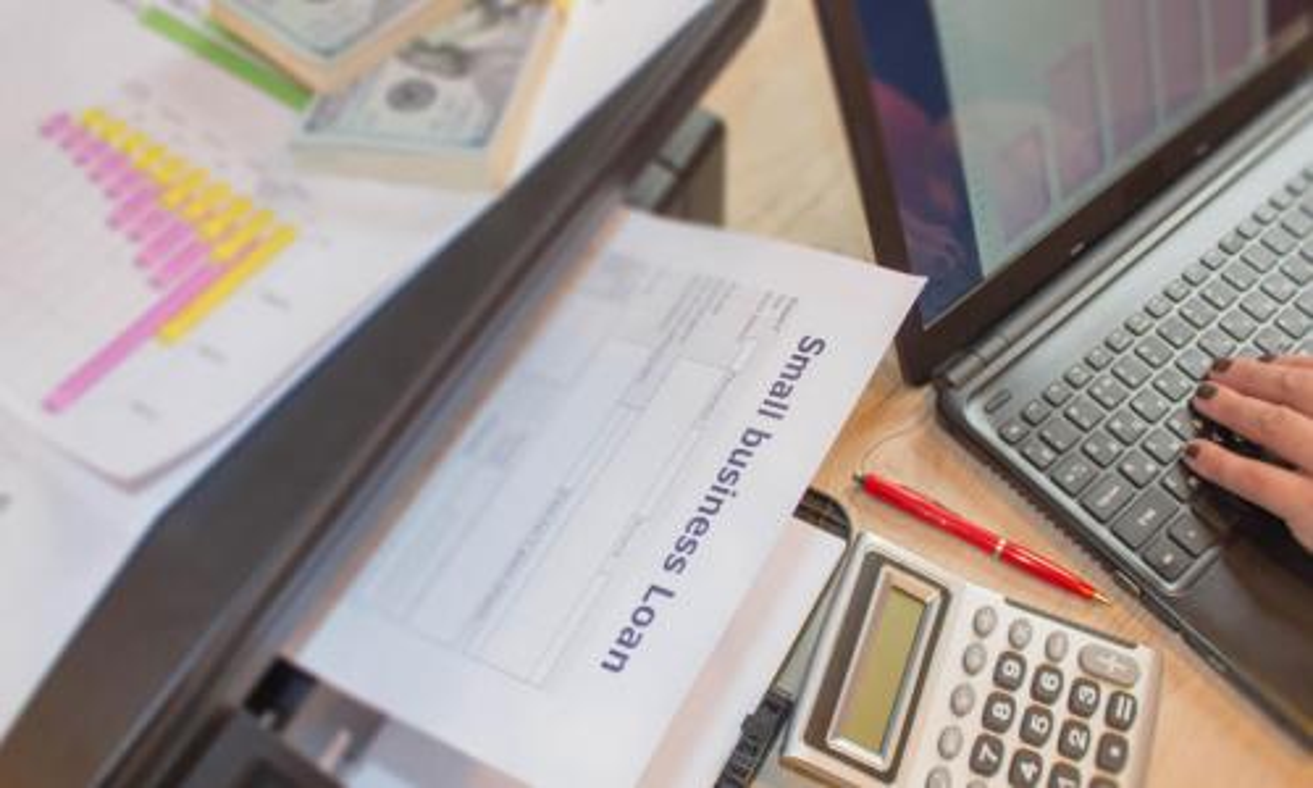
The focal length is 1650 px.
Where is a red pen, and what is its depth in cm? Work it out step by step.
Pixel: (978, 537)
Edges: (854, 476), (1109, 602)
Size in the image = √((1109 - 854)² + (602 - 476)²) = 284 px
Physical size ≈ 13.2 cm
Distance = focal length × physical size / size in the image = 1650 × 13.2 / 284 = 76.7 cm
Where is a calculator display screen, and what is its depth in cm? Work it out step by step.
Pixel: (881, 671)
Edges: (857, 744), (904, 592)
Size in the image = √((904 - 857)² + (744 - 592)²) = 159 px
Physical size ≈ 7.0 cm
Distance = focal length × physical size / size in the image = 1650 × 7.0 / 159 = 72.6 cm
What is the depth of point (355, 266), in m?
0.70
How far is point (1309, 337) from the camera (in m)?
0.81
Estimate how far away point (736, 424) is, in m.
0.75
